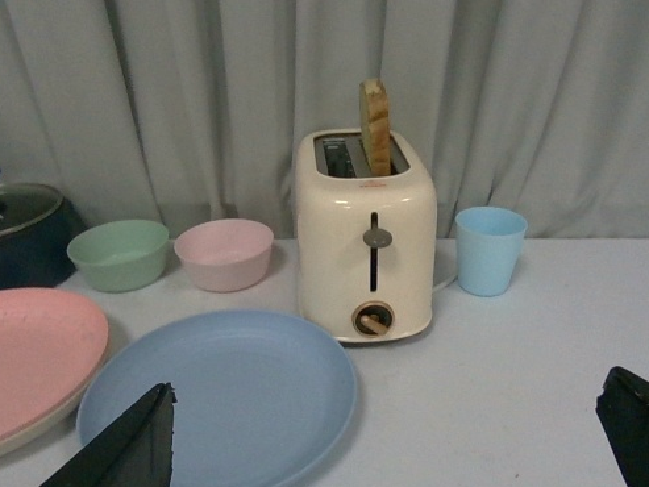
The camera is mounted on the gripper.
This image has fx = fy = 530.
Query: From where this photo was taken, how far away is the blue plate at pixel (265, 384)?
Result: 47.1 cm
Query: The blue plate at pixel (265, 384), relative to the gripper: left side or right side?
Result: left
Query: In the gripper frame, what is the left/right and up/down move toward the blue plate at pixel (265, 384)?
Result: 6.1 cm left, then 25.6 cm down
